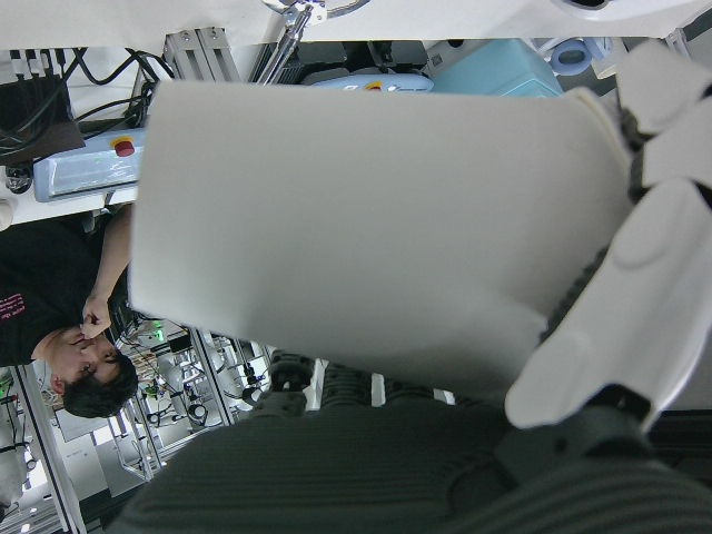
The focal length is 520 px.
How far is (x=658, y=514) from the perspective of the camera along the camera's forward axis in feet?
0.193

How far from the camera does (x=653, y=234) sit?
2.94 inches

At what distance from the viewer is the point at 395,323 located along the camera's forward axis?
106 millimetres

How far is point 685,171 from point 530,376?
3.8cm

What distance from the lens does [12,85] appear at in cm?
54.1

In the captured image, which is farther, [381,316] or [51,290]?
[51,290]

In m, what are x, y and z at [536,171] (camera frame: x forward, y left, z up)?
(0.097, -0.034, 0.019)

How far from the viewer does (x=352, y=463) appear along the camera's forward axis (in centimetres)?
7.9

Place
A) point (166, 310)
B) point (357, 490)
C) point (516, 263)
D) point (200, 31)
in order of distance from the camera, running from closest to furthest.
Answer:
1. point (357, 490)
2. point (516, 263)
3. point (166, 310)
4. point (200, 31)

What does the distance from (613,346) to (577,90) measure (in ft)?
0.186

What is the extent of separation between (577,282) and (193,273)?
0.078 meters

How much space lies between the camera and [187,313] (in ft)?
0.398

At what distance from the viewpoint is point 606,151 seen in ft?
0.323

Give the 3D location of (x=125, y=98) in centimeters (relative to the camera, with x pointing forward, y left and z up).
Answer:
(71.7, 32.3, 24.0)

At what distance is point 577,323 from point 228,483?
0.057 metres

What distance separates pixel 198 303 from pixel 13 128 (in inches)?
24.77

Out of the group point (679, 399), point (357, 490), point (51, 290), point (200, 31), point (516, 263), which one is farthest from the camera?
point (51, 290)

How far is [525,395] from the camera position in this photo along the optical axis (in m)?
0.079

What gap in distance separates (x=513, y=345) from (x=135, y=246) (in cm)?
8.3

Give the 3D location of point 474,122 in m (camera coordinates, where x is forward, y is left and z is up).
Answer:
(0.101, -0.023, 0.029)

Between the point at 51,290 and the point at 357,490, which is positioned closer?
the point at 357,490

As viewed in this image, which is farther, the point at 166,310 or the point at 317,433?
the point at 166,310

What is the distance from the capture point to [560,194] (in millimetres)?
96
